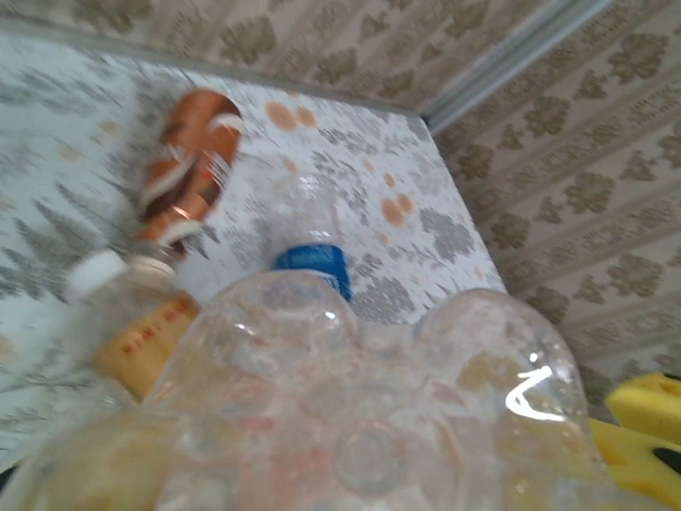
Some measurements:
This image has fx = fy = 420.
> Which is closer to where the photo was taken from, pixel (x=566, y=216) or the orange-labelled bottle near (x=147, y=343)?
That would be the orange-labelled bottle near (x=147, y=343).
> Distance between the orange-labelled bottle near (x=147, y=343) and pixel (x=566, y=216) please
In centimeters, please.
roughly 64.7 cm
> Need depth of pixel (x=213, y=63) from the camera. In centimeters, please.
Looks like 45.2 cm.
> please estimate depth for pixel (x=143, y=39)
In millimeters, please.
Looks like 396 mm.
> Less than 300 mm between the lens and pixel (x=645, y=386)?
yes
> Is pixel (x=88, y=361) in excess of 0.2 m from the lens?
yes
